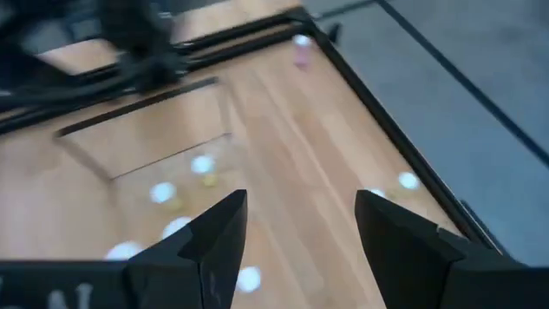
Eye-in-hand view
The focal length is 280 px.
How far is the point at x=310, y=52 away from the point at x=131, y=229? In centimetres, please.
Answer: approx 50 centimetres
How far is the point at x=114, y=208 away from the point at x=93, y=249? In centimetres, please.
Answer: approx 7 centimetres
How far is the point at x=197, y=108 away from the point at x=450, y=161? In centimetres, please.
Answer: approx 135 centimetres
